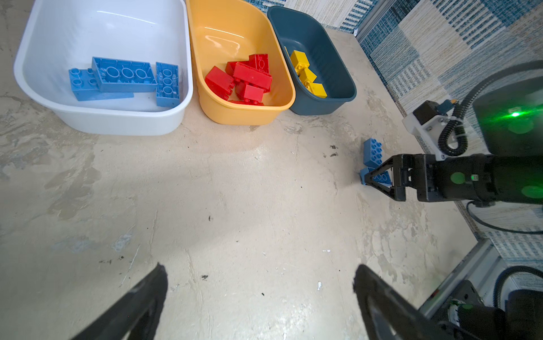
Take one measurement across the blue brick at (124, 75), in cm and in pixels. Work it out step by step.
True size: about 3.9 cm
Opposite edges: (124, 60), (124, 91)
Size in pixels = 91 - 60 = 31 px
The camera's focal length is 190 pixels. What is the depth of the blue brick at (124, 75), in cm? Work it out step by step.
Depth = focal length * true size / size in pixels = 190 * 3.9 / 31 = 23.9 cm
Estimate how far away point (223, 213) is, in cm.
26.9
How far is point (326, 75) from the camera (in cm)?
47.2
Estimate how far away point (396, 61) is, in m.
0.649
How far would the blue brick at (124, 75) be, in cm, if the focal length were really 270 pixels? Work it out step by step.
Depth = focal length * true size / size in pixels = 270 * 3.9 / 31 = 34.0 cm
